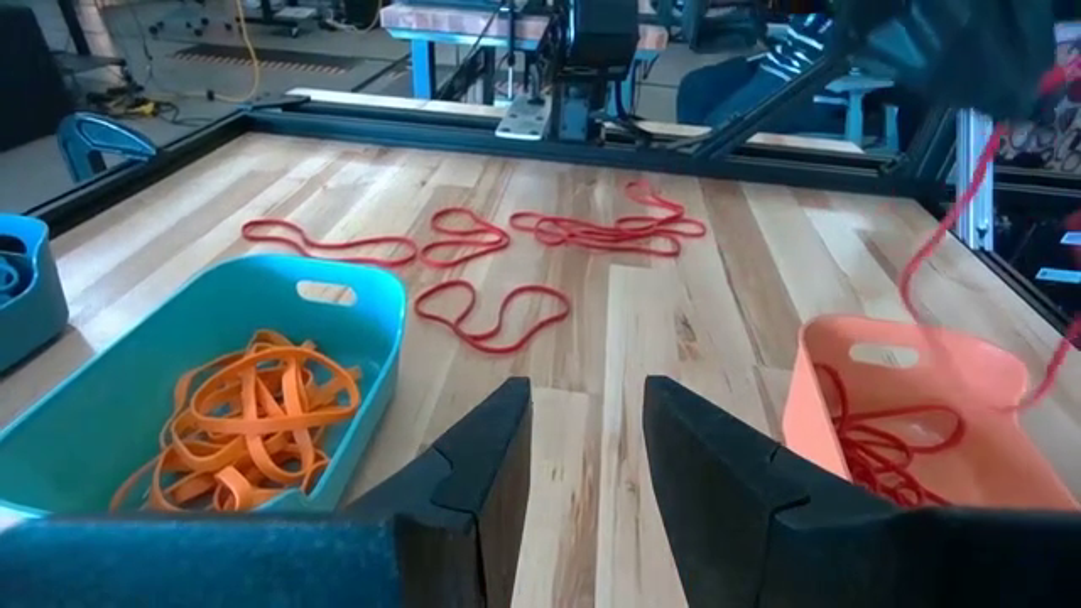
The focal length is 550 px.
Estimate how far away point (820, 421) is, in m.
0.218
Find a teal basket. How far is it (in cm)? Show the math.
Position in the image: (31, 311)
Edges: (34, 220), (34, 352)
Size in pixels = 352 − 220 = 132 px
Physical size ≈ 7.1 cm
Depth = focal length × physical size ÷ size in pixels = 550 × 7.1 ÷ 132 = 29.6 cm
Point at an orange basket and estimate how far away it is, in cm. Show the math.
Position in the image: (966, 377)
Edges: (924, 487), (956, 333)
Size in pixels = √((956 − 924)² + (487 − 333)²) = 157 px
Physical size ≈ 7.6 cm
Depth = focal length × physical size ÷ size in pixels = 550 × 7.6 ÷ 157 = 26.6 cm
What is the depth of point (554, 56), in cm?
53.4
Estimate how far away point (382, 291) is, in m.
0.278
